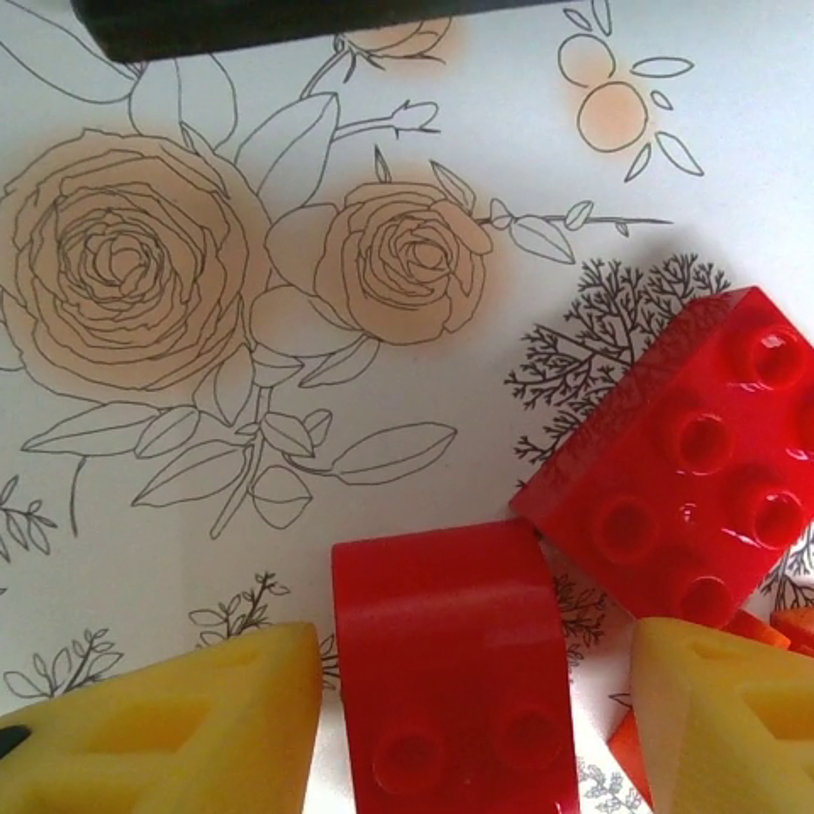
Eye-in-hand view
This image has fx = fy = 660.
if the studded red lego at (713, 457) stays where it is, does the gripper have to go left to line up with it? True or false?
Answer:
false
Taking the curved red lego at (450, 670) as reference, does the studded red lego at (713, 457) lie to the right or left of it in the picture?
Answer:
right
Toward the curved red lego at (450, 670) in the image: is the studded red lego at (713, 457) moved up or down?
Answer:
down
